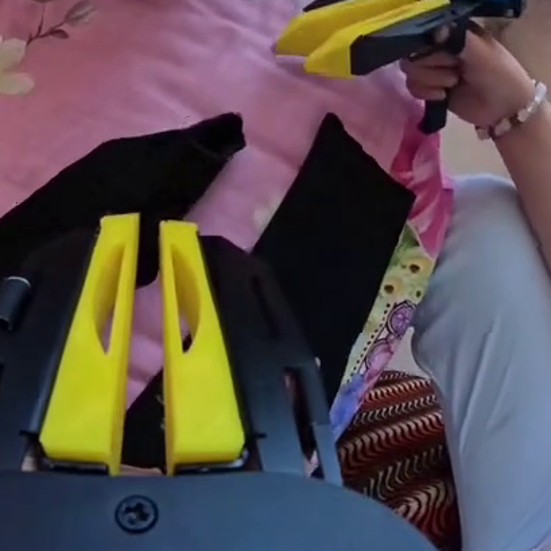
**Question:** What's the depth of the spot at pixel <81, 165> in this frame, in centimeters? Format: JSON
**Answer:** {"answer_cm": 26.9}

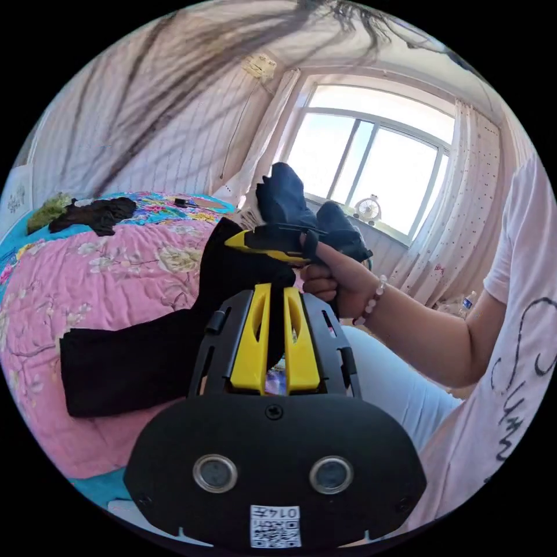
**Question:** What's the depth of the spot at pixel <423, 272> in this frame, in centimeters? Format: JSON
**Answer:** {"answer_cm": 143.3}

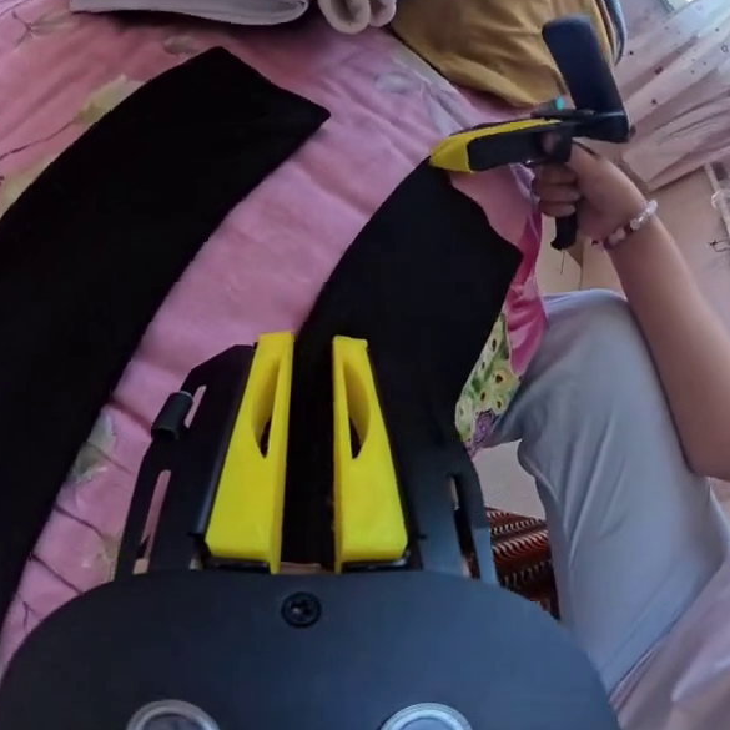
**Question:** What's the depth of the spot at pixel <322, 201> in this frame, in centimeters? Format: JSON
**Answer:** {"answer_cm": 25.6}

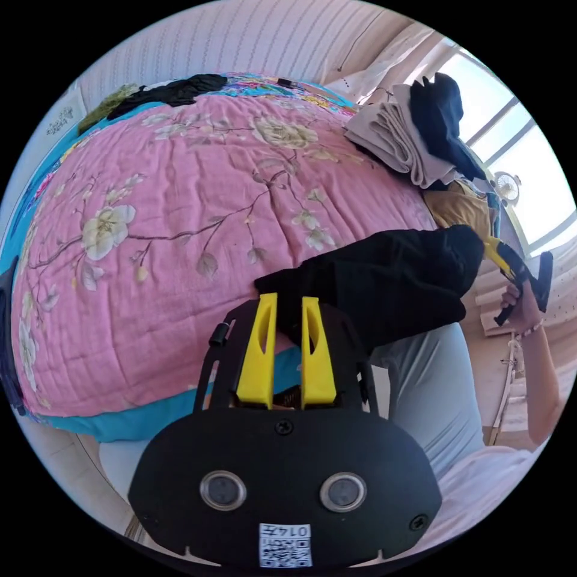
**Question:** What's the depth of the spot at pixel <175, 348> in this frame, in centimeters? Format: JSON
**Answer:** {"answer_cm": 17.2}

